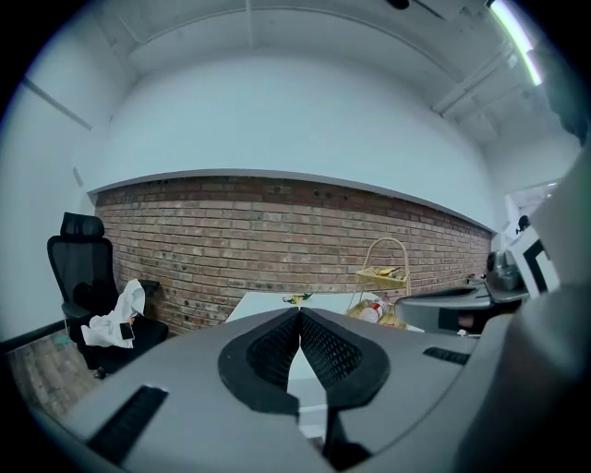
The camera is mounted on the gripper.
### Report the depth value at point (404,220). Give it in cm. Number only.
87

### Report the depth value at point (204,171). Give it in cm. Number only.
65

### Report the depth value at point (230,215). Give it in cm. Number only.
76

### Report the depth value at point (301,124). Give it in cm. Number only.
69

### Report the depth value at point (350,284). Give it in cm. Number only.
82

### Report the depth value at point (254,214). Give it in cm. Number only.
77

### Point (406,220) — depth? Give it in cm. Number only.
87

